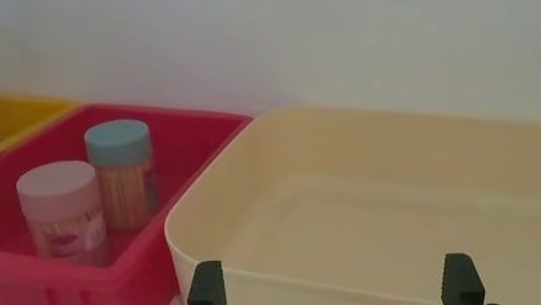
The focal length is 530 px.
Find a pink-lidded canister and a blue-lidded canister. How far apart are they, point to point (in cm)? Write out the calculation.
Pink-lidded canister: at (60, 195), depth ~ 33.4 cm
Blue-lidded canister: at (119, 151), depth ~ 40.3 cm
Difference in the image plane ~ 3.1 cm
Depth difference = 40.3 - 33.4 = 6.9 cm
Distance = sqrt(difference in the image plane**2 + depth difference**2) = sqrt(3.1**2 + 6.9**2) = 7.6 cm
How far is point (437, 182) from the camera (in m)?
0.485
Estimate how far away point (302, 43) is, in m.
0.473
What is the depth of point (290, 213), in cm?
46.5
